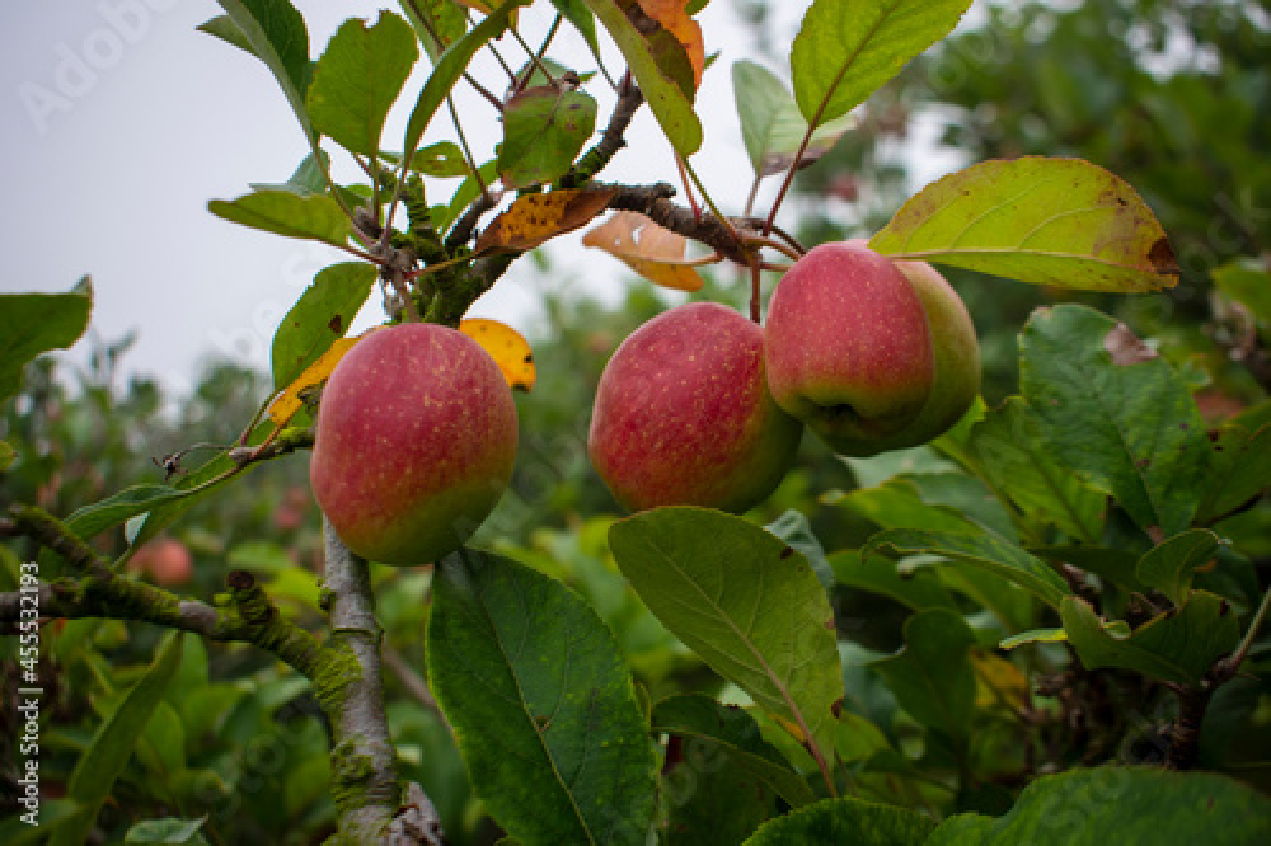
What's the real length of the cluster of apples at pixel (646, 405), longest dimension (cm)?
Approximately 20cm
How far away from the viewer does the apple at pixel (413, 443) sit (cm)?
Approximately 33cm
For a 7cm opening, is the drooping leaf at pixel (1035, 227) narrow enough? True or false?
True
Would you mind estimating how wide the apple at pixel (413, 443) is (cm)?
Approximately 7cm
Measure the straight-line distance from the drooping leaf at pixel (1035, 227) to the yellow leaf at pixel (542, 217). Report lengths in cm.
Approximately 15cm
